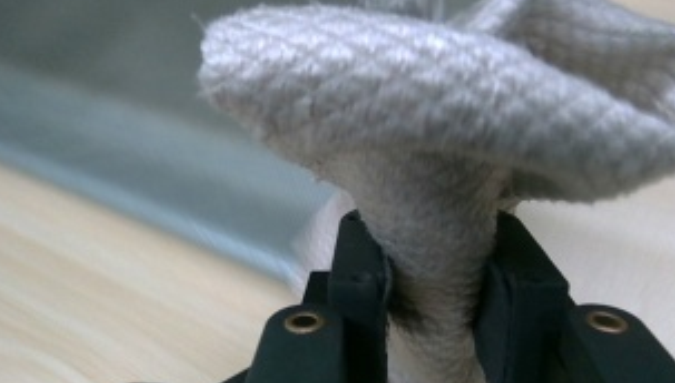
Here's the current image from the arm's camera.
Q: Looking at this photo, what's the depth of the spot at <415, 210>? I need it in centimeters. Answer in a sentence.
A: Along the camera's viewing axis, the spot at <415, 210> is 7.2cm out.
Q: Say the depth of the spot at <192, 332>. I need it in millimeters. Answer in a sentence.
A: The spot at <192, 332> has a depth from the camera of 163mm.
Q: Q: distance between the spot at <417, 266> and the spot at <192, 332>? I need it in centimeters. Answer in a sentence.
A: A straight line from the spot at <417, 266> to the spot at <192, 332> would be 10.9cm long.
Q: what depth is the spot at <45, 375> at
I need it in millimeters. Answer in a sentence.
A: Relative to the camera, the spot at <45, 375> sits at a depth of 165mm.
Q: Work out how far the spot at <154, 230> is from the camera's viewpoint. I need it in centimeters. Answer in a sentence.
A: Measured from the camera, the spot at <154, 230> is 19.4cm away.
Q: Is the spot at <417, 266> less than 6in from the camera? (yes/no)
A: yes
